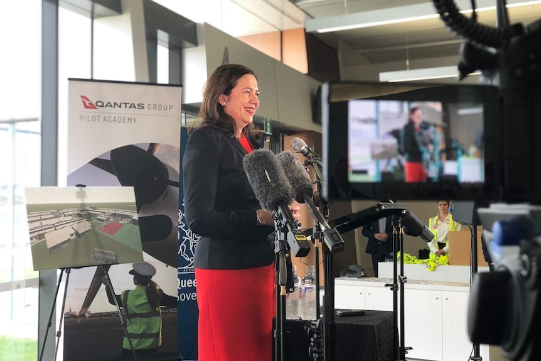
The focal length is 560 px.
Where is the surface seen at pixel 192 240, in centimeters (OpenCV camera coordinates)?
(-62, 48, 446)

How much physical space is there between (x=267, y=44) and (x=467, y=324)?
728cm

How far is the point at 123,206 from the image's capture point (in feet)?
9.74

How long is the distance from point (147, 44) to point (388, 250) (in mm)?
3757

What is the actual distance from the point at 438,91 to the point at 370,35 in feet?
27.5

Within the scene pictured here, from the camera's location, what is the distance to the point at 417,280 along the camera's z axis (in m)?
5.14

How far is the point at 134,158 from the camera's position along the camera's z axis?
3.56 metres

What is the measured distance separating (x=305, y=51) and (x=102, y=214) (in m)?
5.42

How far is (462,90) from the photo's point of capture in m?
0.65

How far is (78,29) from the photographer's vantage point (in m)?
4.37

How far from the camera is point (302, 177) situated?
6.19ft

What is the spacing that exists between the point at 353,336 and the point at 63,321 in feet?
6.11

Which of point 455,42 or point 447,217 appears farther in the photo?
point 455,42

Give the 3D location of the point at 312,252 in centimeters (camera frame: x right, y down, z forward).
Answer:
(59, 99, 776)

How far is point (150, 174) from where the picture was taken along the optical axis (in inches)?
142

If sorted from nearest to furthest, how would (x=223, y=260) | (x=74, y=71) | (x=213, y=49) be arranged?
1. (x=223, y=260)
2. (x=74, y=71)
3. (x=213, y=49)

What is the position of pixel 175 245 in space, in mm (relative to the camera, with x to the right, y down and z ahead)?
(-624, 428, 3676)

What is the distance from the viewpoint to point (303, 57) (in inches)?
307

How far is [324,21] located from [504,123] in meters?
5.86

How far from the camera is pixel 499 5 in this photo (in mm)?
673

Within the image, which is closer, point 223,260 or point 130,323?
point 223,260

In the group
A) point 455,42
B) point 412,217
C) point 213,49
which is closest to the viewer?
point 412,217

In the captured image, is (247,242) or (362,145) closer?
(362,145)
